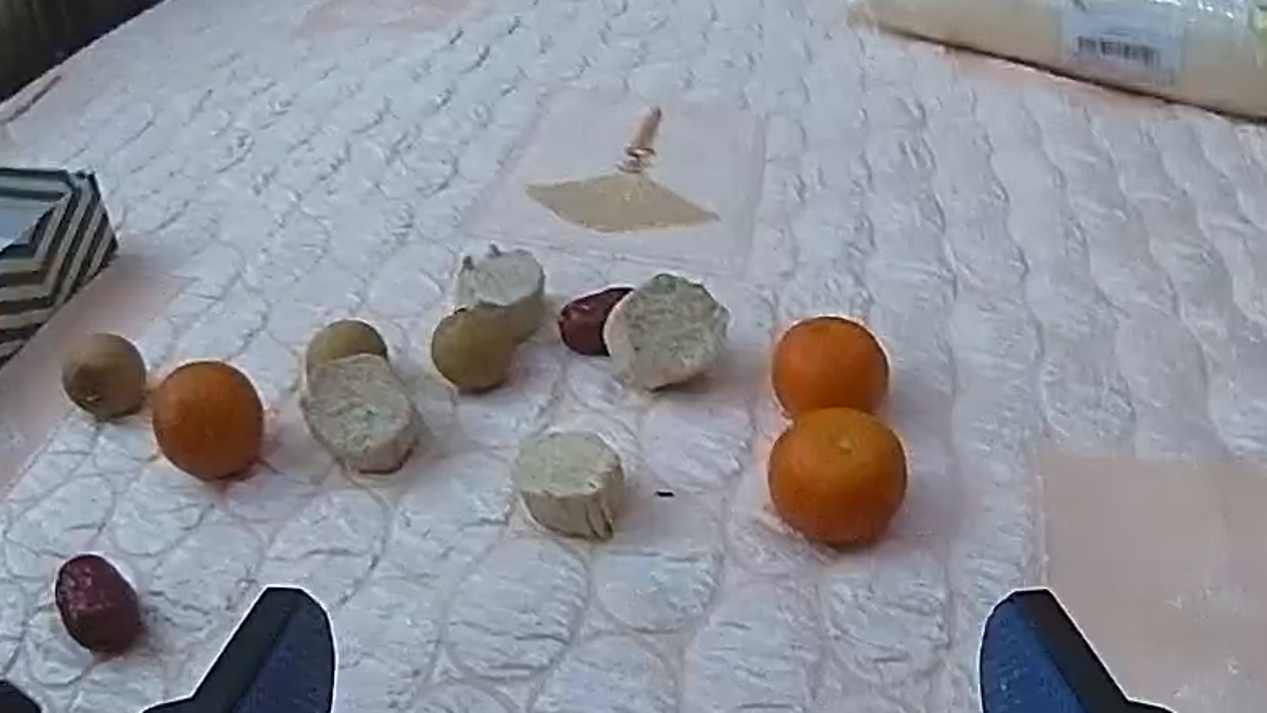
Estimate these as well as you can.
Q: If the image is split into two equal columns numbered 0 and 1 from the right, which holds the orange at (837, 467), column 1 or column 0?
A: column 0
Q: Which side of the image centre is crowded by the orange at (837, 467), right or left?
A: right
